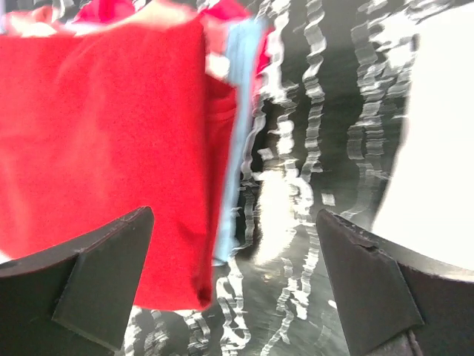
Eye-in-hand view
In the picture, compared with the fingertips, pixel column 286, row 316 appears lower.
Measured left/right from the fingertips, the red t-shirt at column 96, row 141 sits 10.8 cm left.
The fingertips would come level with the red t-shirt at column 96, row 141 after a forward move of 8.5 cm.
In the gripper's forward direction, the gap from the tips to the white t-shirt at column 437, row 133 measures 8.8 cm.
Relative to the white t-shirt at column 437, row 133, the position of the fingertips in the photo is lower.
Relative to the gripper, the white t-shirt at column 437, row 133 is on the right.
